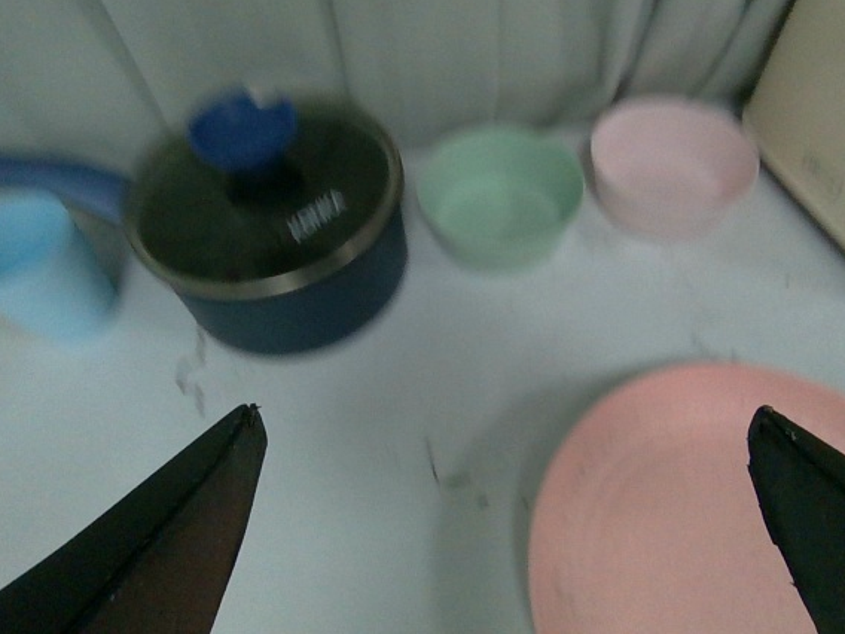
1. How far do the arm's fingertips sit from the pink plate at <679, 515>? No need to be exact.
about 0.26m
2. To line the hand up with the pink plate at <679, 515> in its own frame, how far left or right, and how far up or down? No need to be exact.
0.12m right, then 0.19m down
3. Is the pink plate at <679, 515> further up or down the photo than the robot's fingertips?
down
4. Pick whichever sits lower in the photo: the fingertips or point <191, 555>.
point <191, 555>
